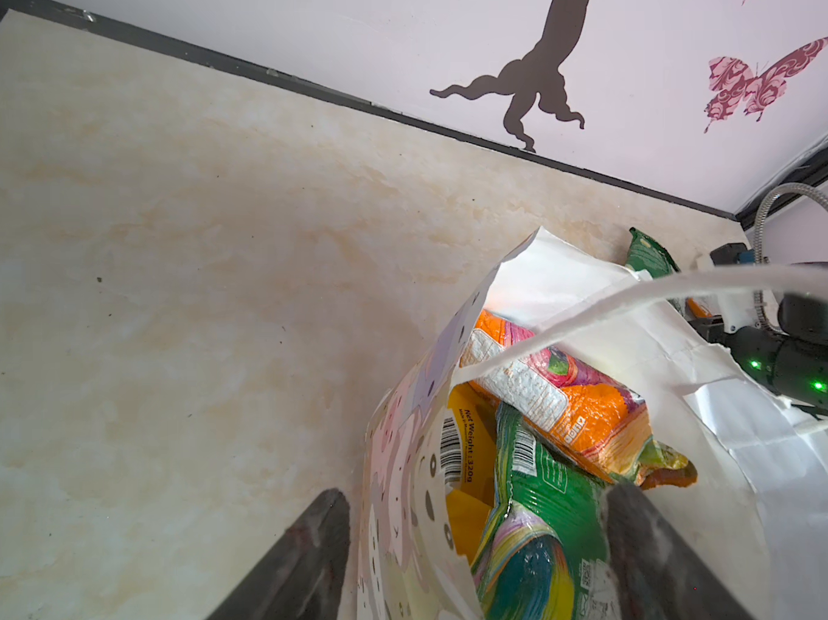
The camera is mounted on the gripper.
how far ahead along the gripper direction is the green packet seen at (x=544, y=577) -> 0.053 metres
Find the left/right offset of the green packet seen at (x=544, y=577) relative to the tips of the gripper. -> right 0.034 metres
